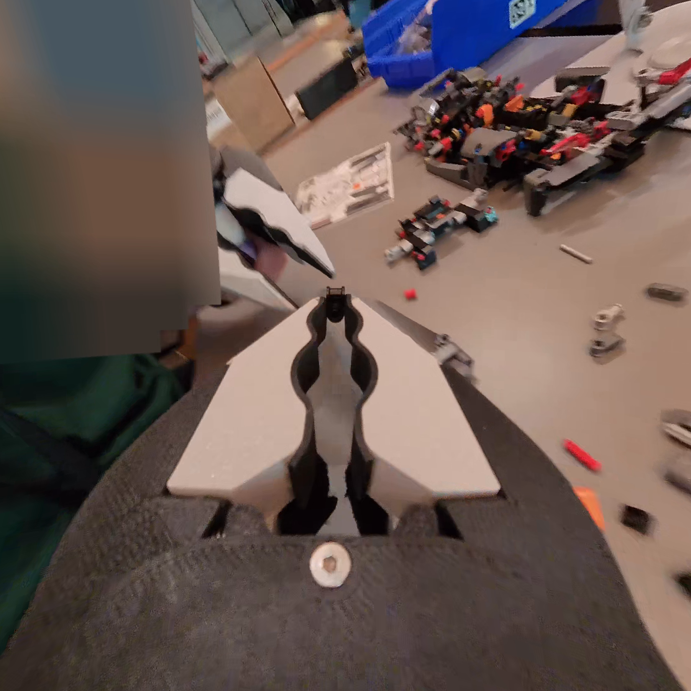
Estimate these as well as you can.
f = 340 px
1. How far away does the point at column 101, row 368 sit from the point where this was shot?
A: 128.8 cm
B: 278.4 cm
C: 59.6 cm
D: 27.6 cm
D
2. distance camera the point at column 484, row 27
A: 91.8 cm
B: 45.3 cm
B
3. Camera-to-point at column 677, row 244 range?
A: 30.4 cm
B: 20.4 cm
B
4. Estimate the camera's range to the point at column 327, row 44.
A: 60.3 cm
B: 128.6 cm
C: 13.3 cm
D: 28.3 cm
B
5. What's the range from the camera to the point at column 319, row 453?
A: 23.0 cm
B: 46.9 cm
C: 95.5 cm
A
